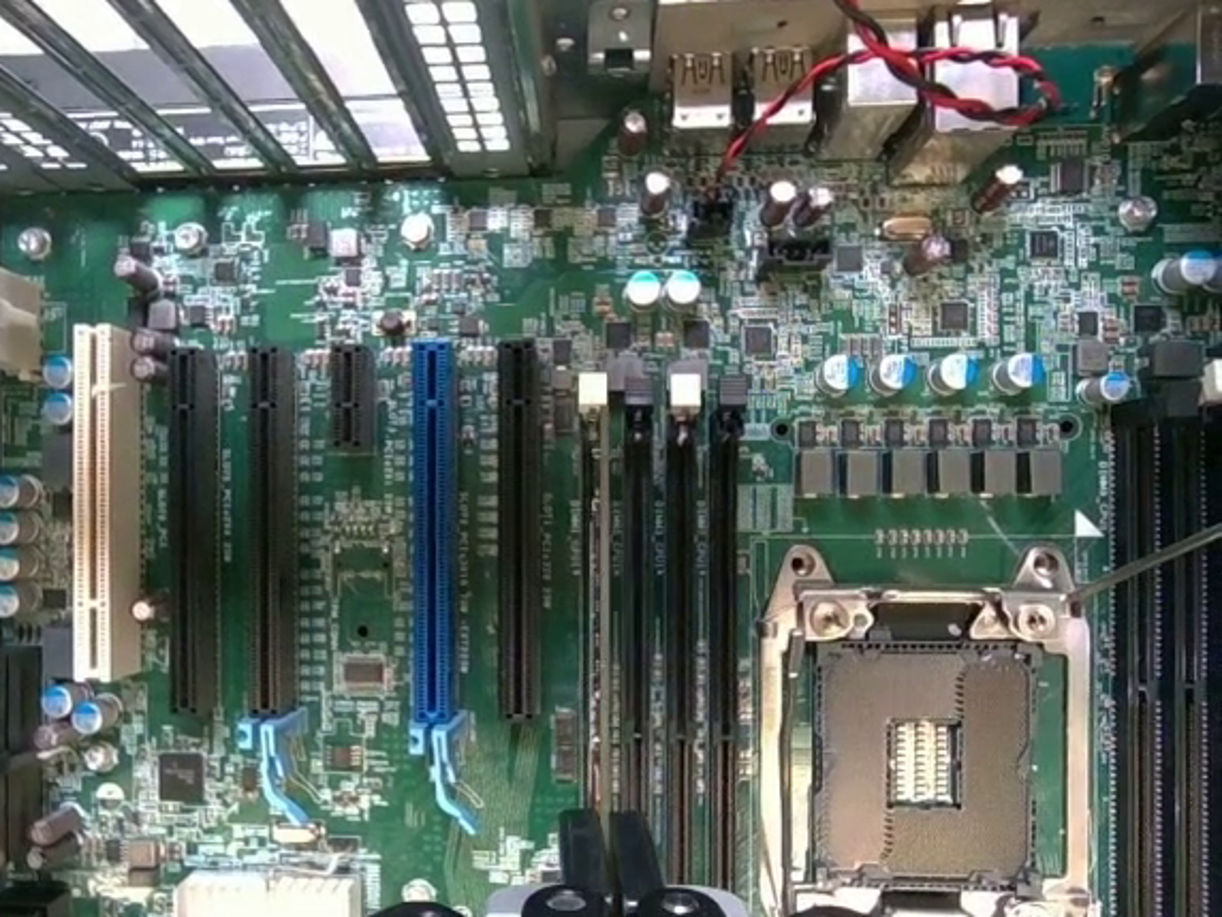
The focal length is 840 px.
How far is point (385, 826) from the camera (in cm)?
21.0
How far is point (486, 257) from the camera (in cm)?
20.8
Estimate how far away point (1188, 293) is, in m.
0.20
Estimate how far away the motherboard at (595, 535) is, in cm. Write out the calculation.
Physical size ≈ 27.1 cm
Edge pixels: (3, 545), (1114, 528)
Size in the image = √((1114 − 3)² + (545 − 528)²) = 1111 px
Distance = focal length × physical size / size in the image = 840 × 27.1 / 1111 = 20.5 cm
